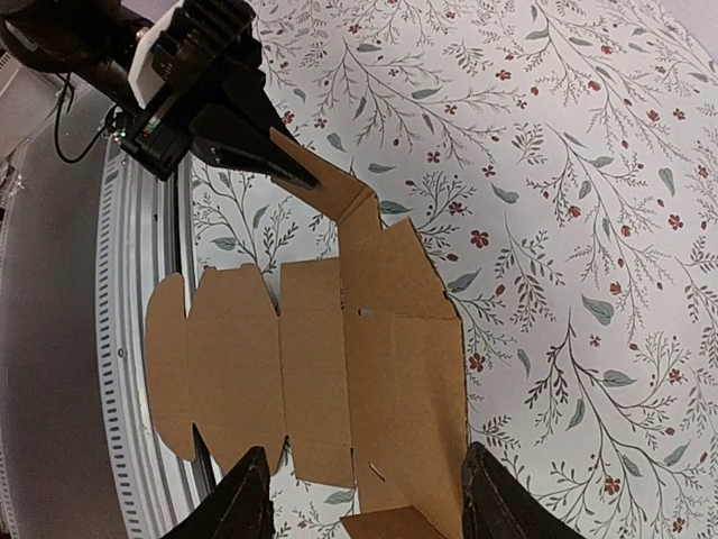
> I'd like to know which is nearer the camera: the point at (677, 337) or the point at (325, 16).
The nearer one is the point at (677, 337).
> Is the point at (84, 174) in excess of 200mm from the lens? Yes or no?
yes
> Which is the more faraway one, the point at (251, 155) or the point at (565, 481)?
The point at (565, 481) is further.
